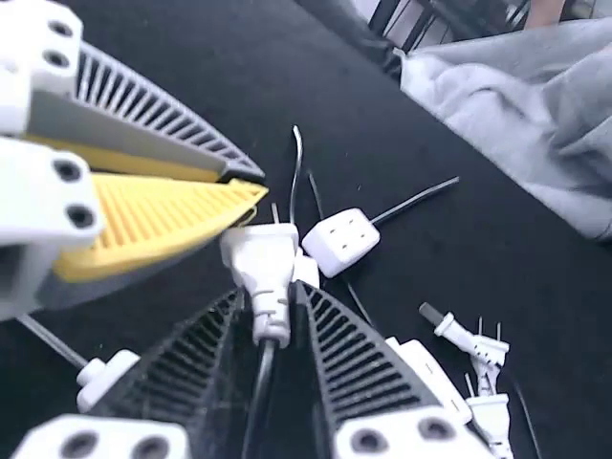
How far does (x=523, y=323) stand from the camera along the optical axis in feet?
1.02

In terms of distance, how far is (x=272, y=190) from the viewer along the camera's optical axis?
30.0 centimetres

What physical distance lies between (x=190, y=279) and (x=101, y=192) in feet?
0.47

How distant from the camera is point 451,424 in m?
0.07

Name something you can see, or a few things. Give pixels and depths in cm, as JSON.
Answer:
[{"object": "white two-prong plug", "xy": [260, 269], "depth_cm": 12.6}]

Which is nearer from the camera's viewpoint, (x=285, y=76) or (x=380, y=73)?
(x=285, y=76)

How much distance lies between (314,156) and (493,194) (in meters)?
0.18

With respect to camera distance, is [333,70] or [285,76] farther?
[333,70]

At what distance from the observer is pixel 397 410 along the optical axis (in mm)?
81

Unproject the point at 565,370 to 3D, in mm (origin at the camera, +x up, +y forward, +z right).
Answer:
(-100, 298, 180)

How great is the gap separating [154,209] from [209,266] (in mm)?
143

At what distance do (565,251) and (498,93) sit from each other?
12.06 inches

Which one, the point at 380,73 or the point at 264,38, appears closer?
the point at 264,38

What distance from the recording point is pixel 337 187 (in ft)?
1.07

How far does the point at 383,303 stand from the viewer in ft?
0.91

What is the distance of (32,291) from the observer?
89 mm

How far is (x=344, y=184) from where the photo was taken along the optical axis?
33.3 centimetres

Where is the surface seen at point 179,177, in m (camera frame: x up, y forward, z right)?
(0.014, 0.134, -0.038)
